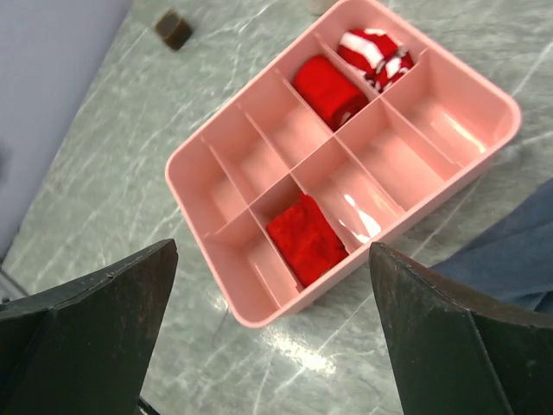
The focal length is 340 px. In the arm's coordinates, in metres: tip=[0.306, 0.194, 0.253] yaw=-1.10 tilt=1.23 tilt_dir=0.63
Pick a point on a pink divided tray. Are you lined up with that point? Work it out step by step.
Pink divided tray: pixel (238, 185)
Spot straight below the gripper: (376, 289)
Offset right in the picture ≈ -0.139 m
Offset up in the picture ≈ 0.120 m
Picture right, in the arm's axes = (cos(yaw), sin(yaw)) = (cos(-1.10), sin(-1.10)) = (0.454, -0.891)
Picture up, in the arm's axes = (-sin(yaw), cos(yaw)) = (0.891, 0.454)
Move = offset right * picture right + offset up * picture up = -0.139 * (0.454, -0.891) + 0.120 * (0.891, 0.454) = (0.044, 0.178) m
Target = tip + move = (0.306, 0.194) + (0.044, 0.178) = (0.350, 0.372) m
Length of the move = sqrt(0.044^2 + 0.178^2) = 0.183 m
Lined up (within 0.02 m)? 0.183 >= 0.02, so no
